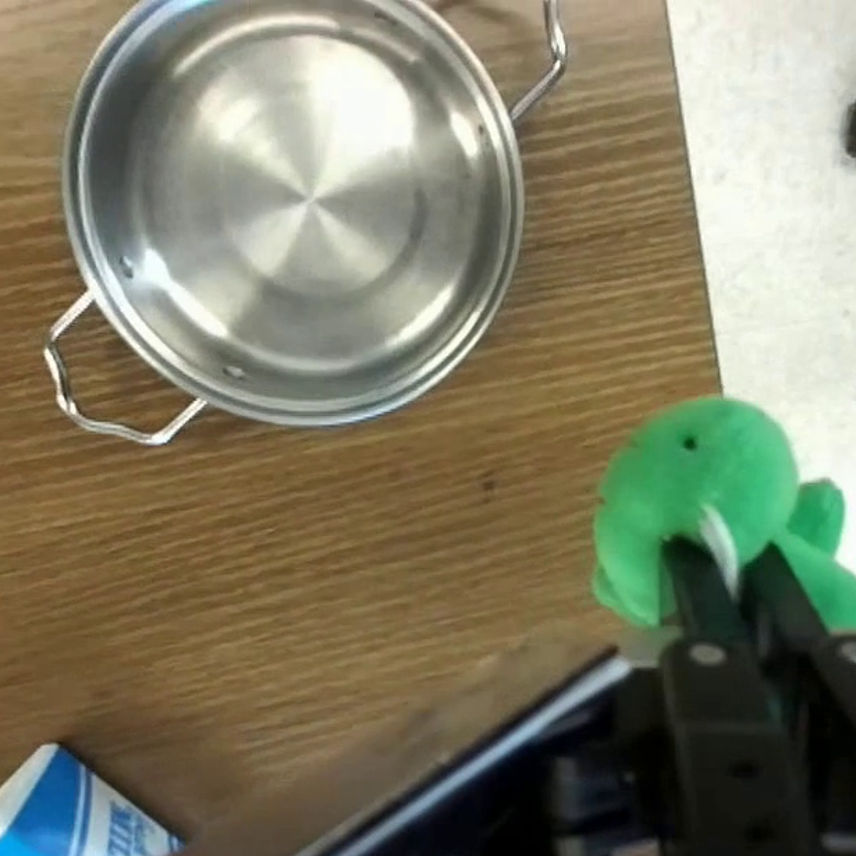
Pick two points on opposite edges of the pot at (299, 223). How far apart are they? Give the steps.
True span ≈ 10.1 cm
Edge pixels: (66, 223), (522, 223)
Span in the image = 522 − 66 = 456 px
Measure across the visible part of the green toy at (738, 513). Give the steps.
True span ≈ 4.4 cm
Edge pixels: (596, 511), (845, 515)
Span in the image = √((845 − 596)² + (515 − 511)²) = 249 px
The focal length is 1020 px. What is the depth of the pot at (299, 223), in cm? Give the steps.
Distance from the camera = focal length × true span / span in the image = 1020 × 10.1 / 456 = 22.6 cm
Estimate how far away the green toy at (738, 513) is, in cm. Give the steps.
Distance from the camera = focal length × true span / span in the image = 1020 × 4.4 / 249 = 18.0 cm
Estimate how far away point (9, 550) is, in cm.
27.2
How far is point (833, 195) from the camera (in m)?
0.94
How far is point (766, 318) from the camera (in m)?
0.97
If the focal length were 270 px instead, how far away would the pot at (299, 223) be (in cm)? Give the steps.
Distance from the camera = focal length × true span / span in the image = 270 × 10.1 / 456 = 6.0 cm
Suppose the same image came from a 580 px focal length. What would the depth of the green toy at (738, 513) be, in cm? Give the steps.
Distance from the camera = focal length × true span / span in the image = 580 × 4.4 / 249 = 10.2 cm
